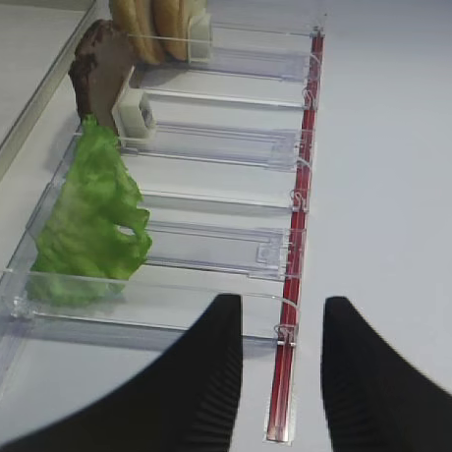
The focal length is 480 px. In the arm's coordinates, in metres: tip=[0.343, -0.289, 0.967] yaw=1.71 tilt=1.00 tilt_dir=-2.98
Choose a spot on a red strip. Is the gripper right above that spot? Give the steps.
Red strip: at (302, 237)
Where the gripper would land: (290, 451)
Gap right in the picture ≈ 0.009 m
Gap up in the picture ≈ 0.140 m
Picture right, in the arm's axes = (cos(yaw), sin(yaw)) = (cos(1.71), sin(1.71)) = (-0.139, 0.990)
Picture up, in the arm's axes = (-sin(yaw), cos(yaw)) = (-0.990, -0.139)
Move = gap right × picture right + gap up × picture up = 0.009 × (-0.139, 0.990) + 0.140 × (-0.990, -0.139) = (-0.140, -0.011) m
New position = tip + move = (0.343, -0.289) + (-0.140, -0.011) = (0.203, -0.300) m
Distance to move = √((-0.140)² + (-0.011)²) = 0.140 m
Lined up (within 0.02 m)? 0.140 ≥ 0.02, so no
